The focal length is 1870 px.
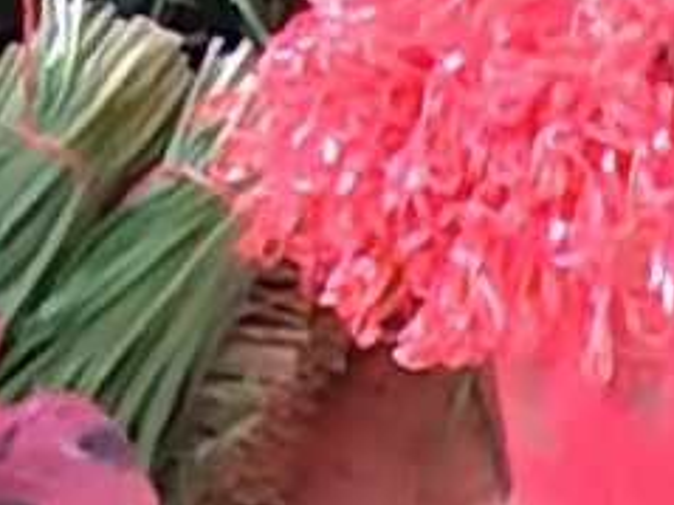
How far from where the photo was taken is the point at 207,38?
3.779 feet

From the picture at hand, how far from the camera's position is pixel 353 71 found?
0.78 metres

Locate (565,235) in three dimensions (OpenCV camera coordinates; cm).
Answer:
(9.3, -0.7, 76.2)

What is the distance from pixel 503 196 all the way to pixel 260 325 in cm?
38.7

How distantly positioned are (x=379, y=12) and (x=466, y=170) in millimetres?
87

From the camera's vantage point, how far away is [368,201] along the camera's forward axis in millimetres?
793

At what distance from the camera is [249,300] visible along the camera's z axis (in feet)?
3.73

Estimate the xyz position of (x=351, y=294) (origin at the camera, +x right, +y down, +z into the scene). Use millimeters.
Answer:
(7, 19, 839)

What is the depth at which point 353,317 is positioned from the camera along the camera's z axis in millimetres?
838

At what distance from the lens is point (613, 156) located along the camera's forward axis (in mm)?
752

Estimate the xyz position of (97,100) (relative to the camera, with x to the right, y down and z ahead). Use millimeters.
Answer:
(-136, -87, 1094)

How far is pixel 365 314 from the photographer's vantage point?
2.737 ft

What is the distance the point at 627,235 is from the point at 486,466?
0.50m

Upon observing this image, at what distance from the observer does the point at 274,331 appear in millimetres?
1128

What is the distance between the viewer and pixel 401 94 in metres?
0.79
